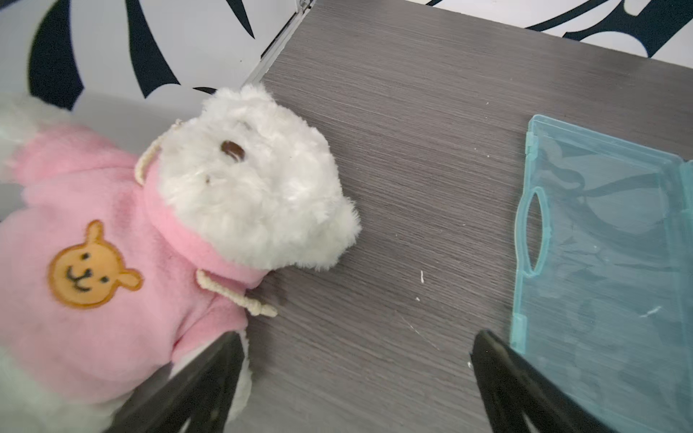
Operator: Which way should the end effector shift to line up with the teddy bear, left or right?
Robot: Measured against the claw, the teddy bear lies left.
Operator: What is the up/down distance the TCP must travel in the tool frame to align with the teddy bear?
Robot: From the hand camera's perspective, the teddy bear is offset from the gripper centerline by 0.016 meters up.
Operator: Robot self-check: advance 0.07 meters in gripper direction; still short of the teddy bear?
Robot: No.
